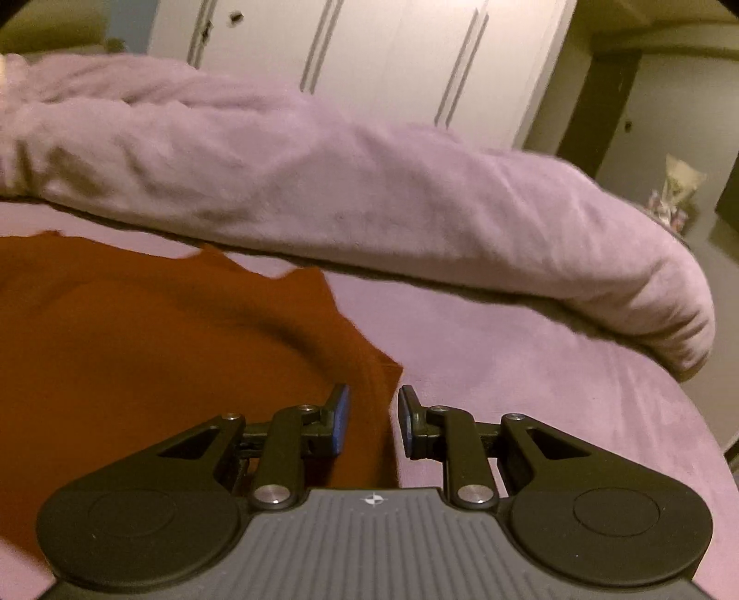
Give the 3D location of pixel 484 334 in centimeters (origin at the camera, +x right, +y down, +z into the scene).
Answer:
(9.8, 1.9, 29.7)

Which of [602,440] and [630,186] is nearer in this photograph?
[602,440]

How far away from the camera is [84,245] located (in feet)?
0.740

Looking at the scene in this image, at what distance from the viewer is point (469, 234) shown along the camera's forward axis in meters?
0.319

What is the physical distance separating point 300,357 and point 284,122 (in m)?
0.285

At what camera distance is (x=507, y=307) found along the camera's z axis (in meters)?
0.342

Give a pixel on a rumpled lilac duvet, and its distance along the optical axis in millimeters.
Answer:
(351, 194), 316 millimeters

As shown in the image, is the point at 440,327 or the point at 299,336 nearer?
the point at 299,336

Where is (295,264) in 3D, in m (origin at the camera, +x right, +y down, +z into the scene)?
(-0.073, -0.045, 0.313)

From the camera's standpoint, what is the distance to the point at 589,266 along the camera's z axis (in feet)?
1.074

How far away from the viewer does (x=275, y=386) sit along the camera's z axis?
0.177 metres

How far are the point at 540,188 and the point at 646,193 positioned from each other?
88.62 inches

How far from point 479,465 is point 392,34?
2060 millimetres

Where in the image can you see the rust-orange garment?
(139,351)

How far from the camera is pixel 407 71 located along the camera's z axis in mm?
1550

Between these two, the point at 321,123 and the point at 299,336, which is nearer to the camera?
the point at 299,336

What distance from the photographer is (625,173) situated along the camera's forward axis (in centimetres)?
194.1

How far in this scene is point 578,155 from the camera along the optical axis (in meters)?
2.607

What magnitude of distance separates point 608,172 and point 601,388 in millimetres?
2798
